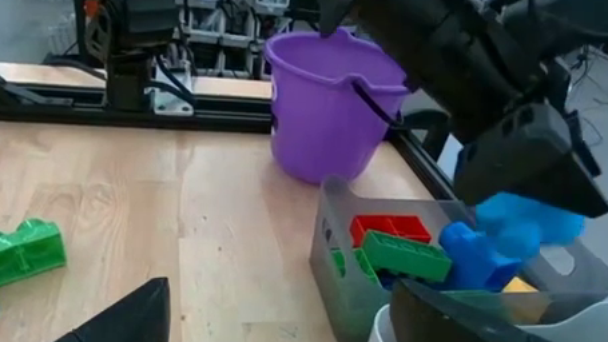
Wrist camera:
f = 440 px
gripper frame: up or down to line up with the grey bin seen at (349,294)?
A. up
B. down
B
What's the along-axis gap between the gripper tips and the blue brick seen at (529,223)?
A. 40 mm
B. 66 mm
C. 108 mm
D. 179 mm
D
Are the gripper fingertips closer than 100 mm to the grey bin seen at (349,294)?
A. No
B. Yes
A
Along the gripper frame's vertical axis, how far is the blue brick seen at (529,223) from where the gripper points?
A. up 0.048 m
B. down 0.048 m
B
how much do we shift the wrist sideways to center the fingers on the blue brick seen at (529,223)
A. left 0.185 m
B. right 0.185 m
B
